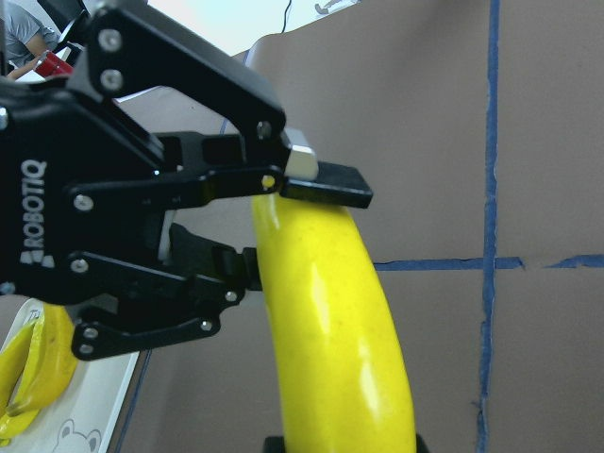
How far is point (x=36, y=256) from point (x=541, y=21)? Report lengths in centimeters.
Best guess: 48.0 centimeters.
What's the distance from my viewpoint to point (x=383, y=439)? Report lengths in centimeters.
About 11.2 centimeters.
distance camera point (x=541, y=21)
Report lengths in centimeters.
Its depth is about 42.9 centimeters.
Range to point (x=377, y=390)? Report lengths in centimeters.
Roughly 11.7 centimeters.
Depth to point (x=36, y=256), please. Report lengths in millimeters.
The camera is 144 millimeters from point (x=36, y=256).
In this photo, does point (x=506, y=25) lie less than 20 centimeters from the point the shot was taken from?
no
